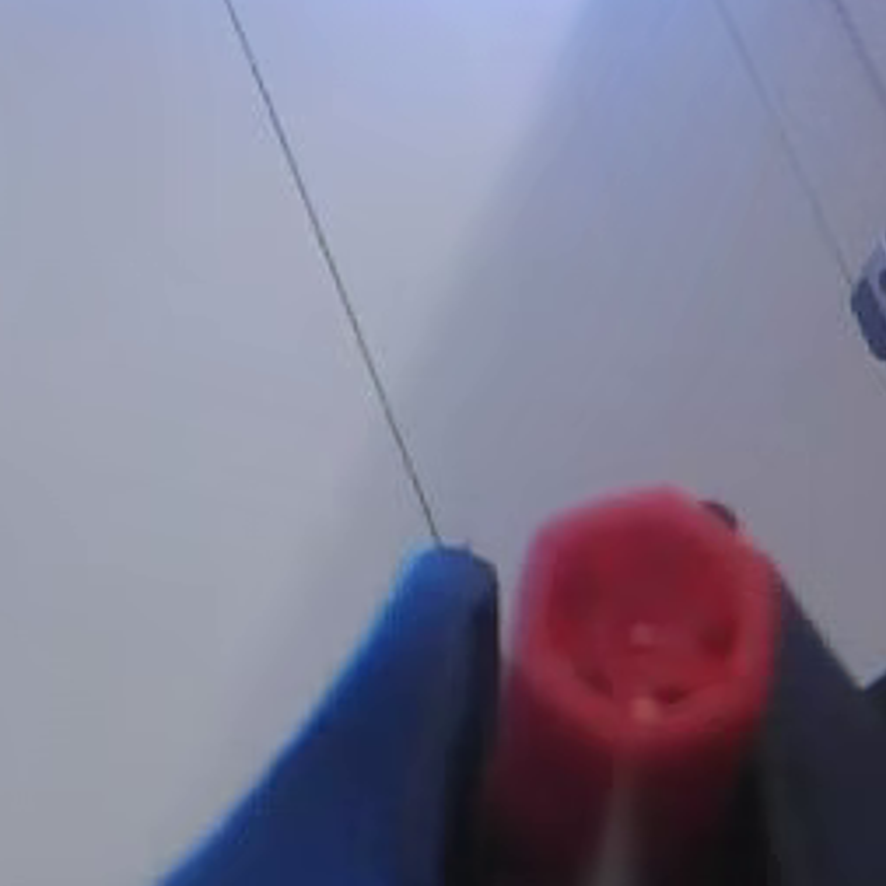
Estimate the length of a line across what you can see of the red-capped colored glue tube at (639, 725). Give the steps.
Physical size ≈ 1.2 cm
Endpoints: (503, 699), (751, 747)
Apparent size = √((751 − 503)² + (747 − 699)²) = 253 px
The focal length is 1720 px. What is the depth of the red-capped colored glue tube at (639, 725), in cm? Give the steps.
Depth = focal length × physical size ÷ apparent size = 1720 × 1.2 ÷ 253 = 8.2 cm
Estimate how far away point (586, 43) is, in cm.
130.6
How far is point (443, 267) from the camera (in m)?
1.15
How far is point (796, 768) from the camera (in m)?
0.09
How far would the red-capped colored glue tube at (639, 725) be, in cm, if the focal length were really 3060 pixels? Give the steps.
Depth = focal length × physical size ÷ apparent size = 3060 × 1.2 ÷ 253 = 14.5 cm
